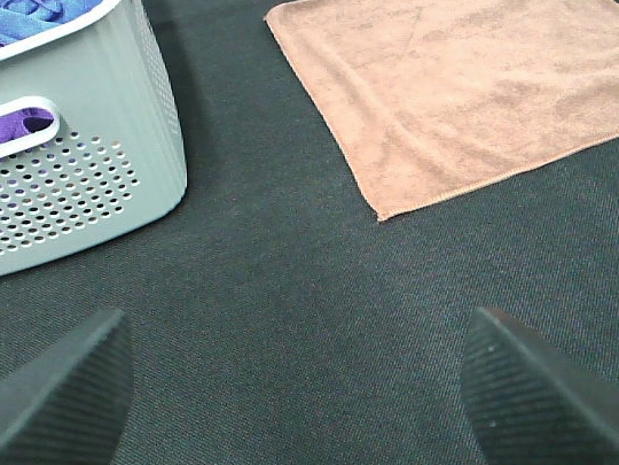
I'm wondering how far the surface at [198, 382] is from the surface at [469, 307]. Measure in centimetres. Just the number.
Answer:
19.0
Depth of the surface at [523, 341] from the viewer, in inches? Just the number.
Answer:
4.1
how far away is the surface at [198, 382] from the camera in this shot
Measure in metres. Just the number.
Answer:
0.380
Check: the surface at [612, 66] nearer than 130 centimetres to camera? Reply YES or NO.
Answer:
YES.
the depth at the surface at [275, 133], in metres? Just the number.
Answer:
0.519
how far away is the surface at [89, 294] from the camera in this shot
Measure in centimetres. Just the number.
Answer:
43.1
